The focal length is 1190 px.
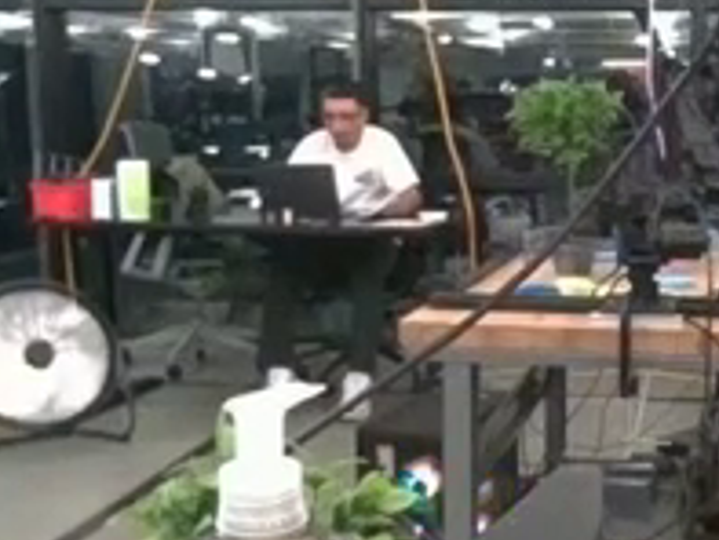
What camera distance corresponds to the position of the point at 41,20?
207.77 inches

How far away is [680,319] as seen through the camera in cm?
198.8

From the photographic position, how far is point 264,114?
5.062m

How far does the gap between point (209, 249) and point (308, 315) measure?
0.509 metres

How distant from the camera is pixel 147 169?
459.6cm

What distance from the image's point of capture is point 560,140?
9.120 feet

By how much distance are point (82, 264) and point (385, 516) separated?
4.345 meters

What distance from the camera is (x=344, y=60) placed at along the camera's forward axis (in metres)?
4.936

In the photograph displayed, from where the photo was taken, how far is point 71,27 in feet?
17.260

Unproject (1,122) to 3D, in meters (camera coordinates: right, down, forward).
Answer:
(-1.456, -0.614, 5.409)

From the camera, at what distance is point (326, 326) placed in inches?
178.44

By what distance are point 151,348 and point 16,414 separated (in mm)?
1157

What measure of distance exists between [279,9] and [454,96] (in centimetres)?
79.8

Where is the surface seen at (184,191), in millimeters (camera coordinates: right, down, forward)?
(-613, -284, 4591)

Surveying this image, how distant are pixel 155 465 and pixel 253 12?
1.897 meters

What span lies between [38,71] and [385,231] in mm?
1891

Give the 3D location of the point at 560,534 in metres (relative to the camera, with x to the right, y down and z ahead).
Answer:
(0.015, 0.020, 0.086)

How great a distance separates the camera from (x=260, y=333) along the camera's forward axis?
4.682 meters
